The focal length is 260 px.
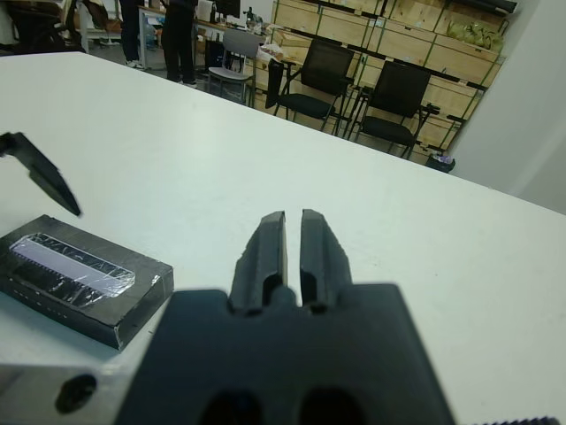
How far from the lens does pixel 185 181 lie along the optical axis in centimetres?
32.9

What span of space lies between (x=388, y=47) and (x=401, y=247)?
8.400 feet

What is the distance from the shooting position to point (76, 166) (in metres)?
0.30

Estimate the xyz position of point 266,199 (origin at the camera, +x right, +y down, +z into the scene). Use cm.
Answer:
(-3.3, -3.6, 33.8)

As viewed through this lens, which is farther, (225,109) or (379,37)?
(379,37)

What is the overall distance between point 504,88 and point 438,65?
1.759ft

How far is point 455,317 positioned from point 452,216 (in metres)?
0.23

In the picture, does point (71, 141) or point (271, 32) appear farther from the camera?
point (271, 32)

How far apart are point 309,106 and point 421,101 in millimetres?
956

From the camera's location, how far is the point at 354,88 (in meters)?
2.43

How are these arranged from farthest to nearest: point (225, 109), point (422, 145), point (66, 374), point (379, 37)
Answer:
point (422, 145), point (379, 37), point (225, 109), point (66, 374)

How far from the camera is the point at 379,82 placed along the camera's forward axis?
221.6 cm

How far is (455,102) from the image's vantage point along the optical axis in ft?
7.40

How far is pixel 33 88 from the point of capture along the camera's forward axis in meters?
0.45

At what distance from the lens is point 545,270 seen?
1.172 feet

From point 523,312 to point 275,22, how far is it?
10.634 ft

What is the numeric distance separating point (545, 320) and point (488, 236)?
15.1 centimetres

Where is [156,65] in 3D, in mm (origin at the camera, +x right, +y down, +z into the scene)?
(-1671, -1995, 3208)

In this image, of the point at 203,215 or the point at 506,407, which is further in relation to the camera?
the point at 203,215

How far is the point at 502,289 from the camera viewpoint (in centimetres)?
30.0

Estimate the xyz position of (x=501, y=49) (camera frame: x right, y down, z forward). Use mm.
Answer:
(1709, -1450, 2075)

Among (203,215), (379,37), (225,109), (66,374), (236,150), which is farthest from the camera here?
(379,37)

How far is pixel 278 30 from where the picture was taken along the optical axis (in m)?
2.66
